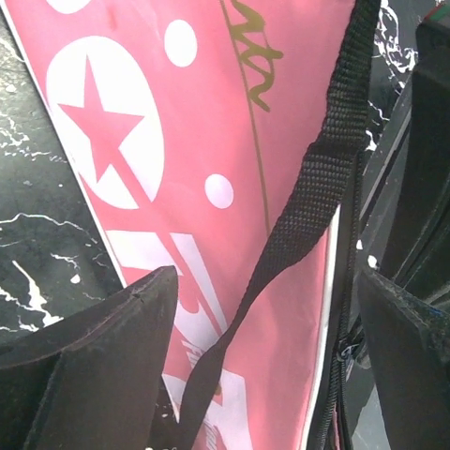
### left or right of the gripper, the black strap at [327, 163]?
I'd say right.

